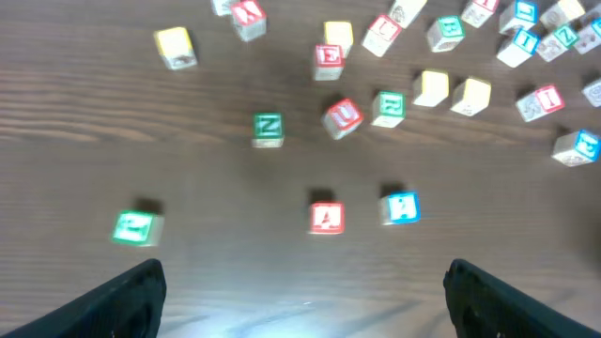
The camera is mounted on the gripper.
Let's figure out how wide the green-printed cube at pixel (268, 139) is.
Probably around 3.0 cm.
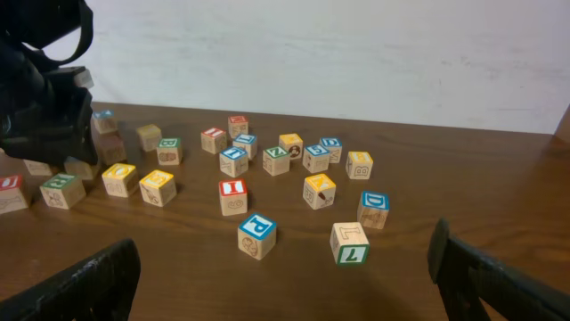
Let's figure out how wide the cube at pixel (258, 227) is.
Probably around 4.1 cm.
